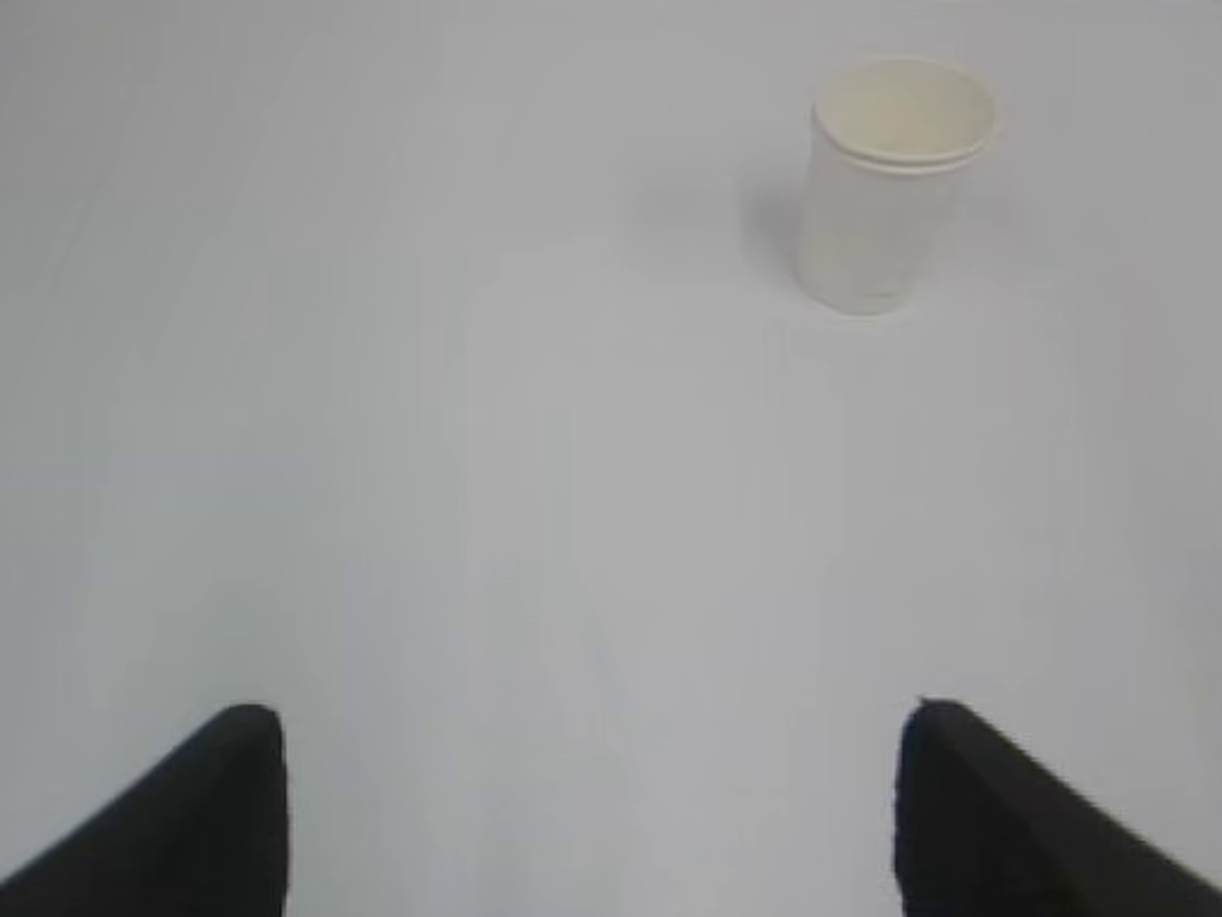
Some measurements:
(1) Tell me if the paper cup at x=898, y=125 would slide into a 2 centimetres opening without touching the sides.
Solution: No.
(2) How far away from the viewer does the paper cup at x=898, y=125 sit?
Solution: Around 491 millimetres.
